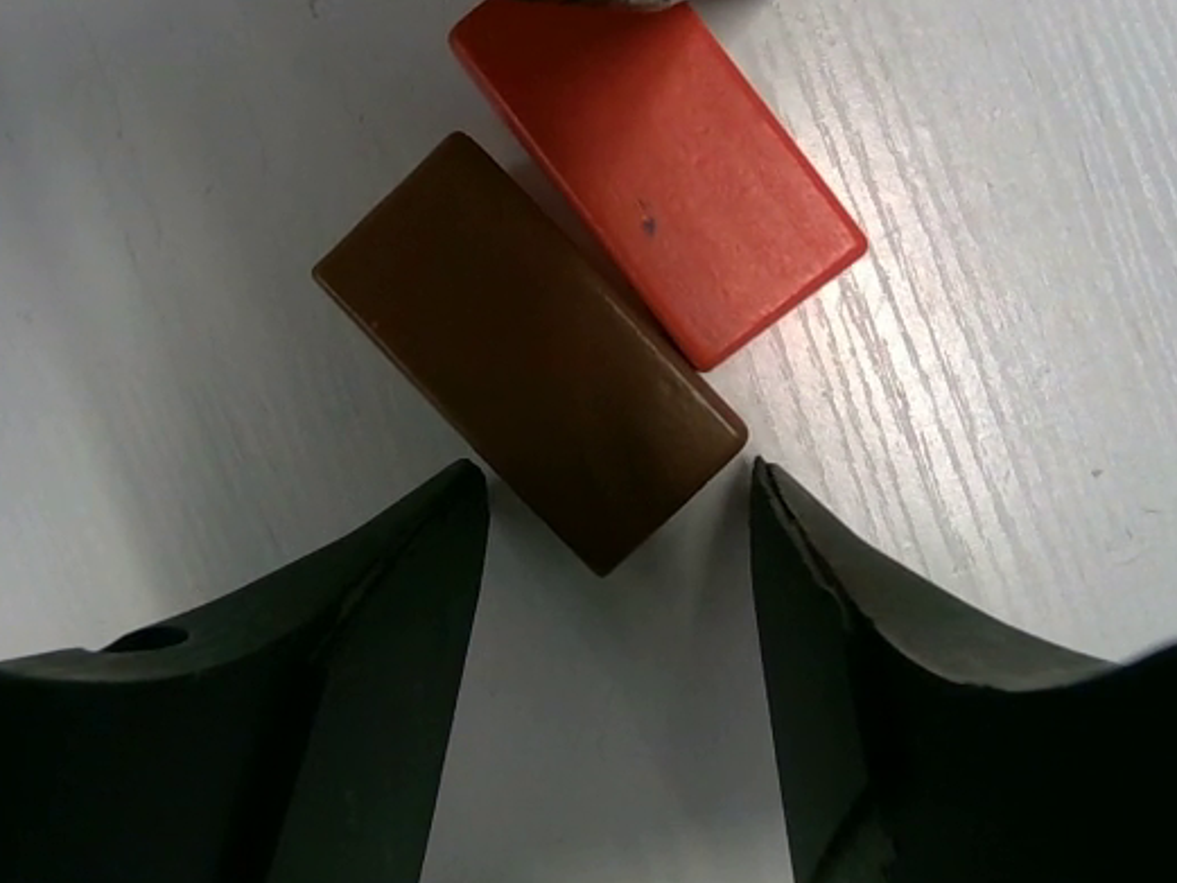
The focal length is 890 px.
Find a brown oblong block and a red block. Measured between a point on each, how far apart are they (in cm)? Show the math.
Brown oblong block: at (579, 405), depth ≈ 12.2 cm
Red block: at (631, 102), depth ≈ 12.0 cm
Gap across the image ≈ 4.2 cm
Depth gap = 12.2 − 12.0 = 0.2 cm
Distance = √(gap across the image² + depth gap²) = √(4.2² + 0.2²) = 4.2 cm
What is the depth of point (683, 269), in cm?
12.1
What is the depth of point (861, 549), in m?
0.10
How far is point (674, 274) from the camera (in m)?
0.12
